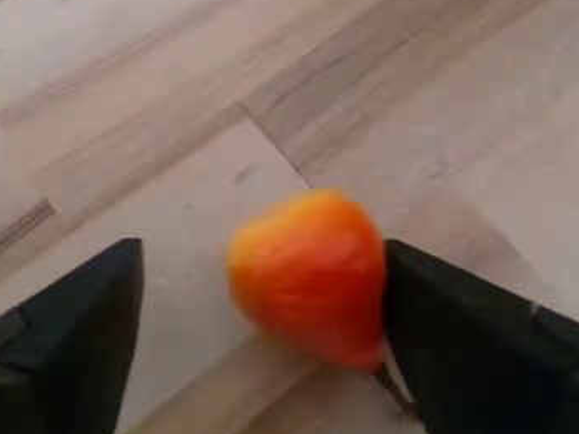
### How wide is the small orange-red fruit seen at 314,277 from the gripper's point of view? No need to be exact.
3 cm

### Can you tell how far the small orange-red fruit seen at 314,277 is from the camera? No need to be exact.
10 cm

